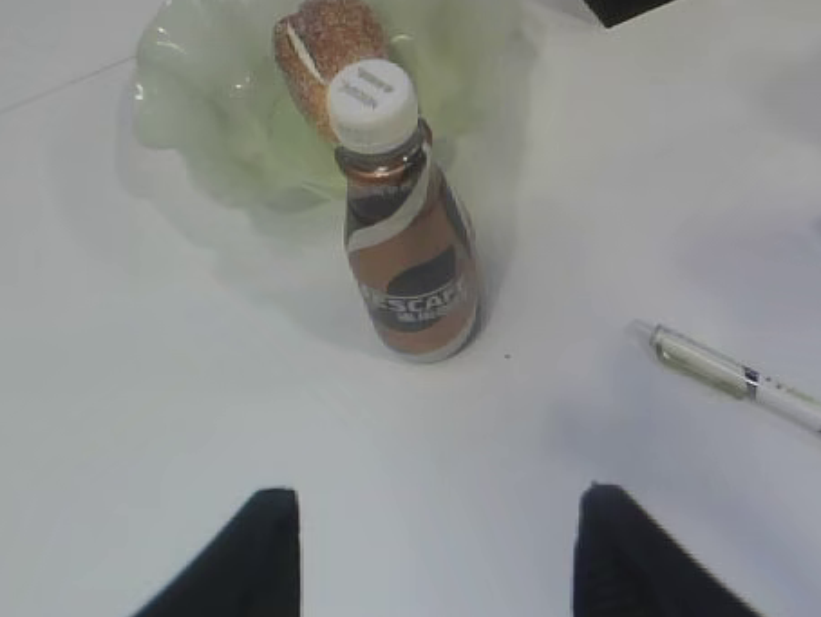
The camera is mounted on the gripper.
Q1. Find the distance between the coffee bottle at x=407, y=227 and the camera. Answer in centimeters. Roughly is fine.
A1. 35 cm.

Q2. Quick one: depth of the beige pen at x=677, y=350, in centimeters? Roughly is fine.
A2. 42 cm.

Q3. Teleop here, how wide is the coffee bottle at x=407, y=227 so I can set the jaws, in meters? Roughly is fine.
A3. 0.05 m.

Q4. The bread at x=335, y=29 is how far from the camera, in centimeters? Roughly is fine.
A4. 48 cm.

